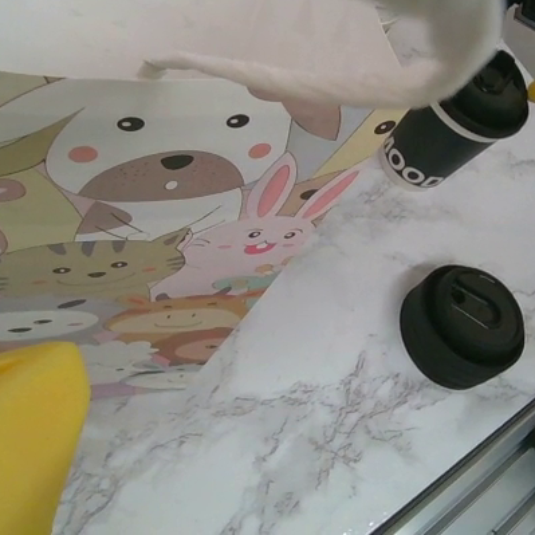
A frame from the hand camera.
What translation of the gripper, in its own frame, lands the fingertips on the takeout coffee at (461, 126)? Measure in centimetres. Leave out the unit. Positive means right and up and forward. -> 10.3, -6.5, 31.4
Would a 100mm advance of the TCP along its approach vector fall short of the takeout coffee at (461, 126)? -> Yes
